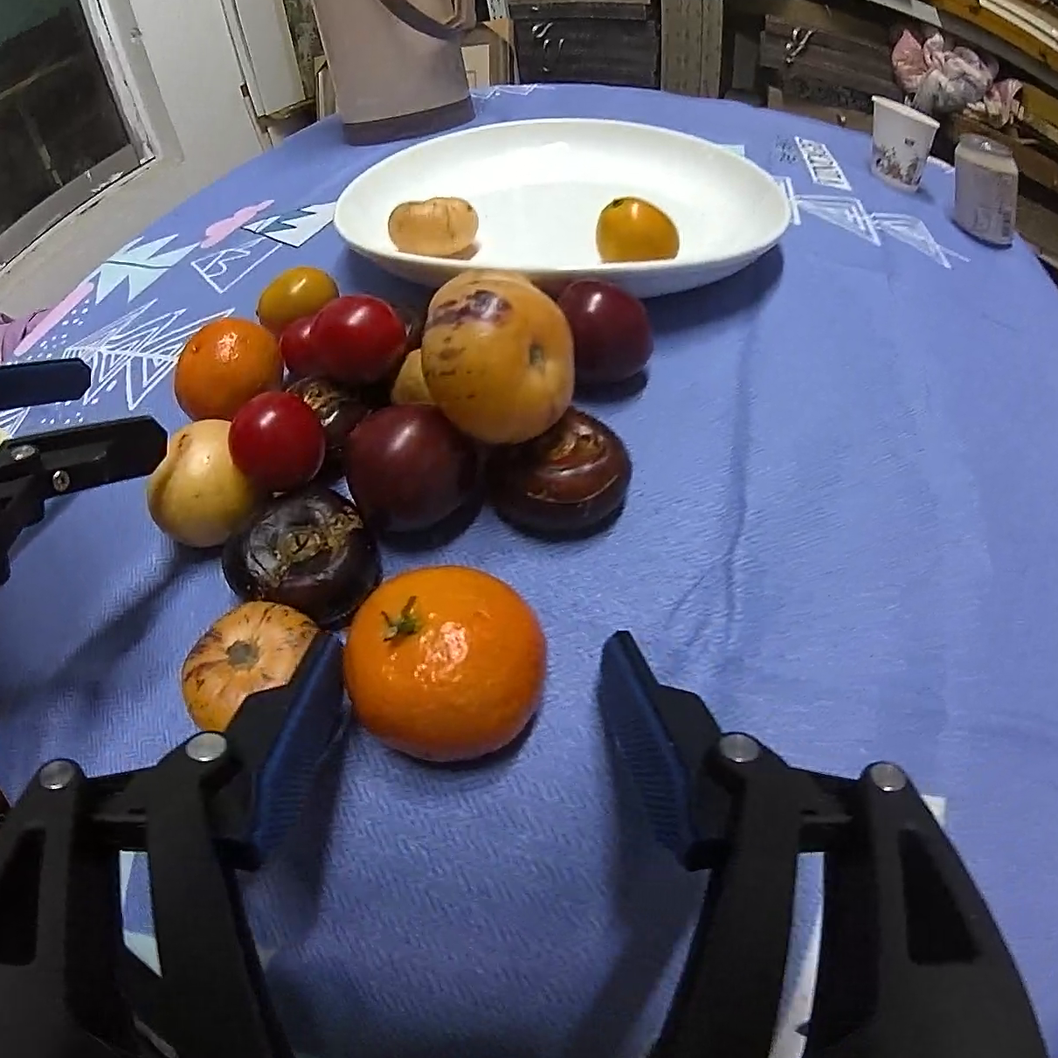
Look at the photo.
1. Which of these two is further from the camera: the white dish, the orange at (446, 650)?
The white dish
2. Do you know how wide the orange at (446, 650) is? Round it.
Approx. 0.04 m
